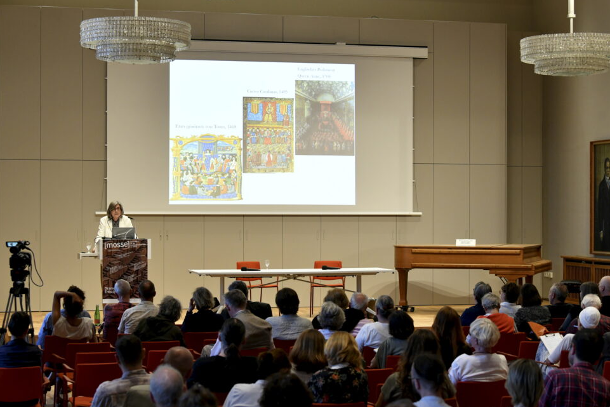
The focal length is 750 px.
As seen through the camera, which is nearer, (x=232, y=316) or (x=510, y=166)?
(x=232, y=316)

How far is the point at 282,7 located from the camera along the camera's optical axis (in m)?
12.2

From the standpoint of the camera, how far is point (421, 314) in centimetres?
1076

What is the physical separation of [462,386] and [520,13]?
34.1 feet

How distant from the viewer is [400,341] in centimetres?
462

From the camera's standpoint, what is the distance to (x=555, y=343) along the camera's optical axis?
16.2 ft

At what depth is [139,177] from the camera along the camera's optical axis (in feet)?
36.4

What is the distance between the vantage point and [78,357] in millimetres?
4683

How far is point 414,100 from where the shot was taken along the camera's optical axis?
11.9 metres

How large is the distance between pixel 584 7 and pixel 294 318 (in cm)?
841

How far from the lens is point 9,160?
10.9 m

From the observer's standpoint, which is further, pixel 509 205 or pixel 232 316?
pixel 509 205

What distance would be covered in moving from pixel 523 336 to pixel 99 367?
3.14m

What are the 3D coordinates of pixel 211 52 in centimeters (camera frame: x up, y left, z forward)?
(228, 142, 1126)

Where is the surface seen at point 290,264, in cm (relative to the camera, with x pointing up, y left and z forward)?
(-94, 22, 1147)

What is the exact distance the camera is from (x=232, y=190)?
11278mm

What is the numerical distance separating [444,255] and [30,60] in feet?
21.6

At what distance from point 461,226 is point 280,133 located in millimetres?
3312

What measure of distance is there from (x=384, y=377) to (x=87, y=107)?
8148 mm

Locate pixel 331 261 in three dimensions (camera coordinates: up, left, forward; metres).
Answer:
(-0.83, -0.38, 10.63)

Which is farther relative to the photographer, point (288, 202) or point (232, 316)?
point (288, 202)
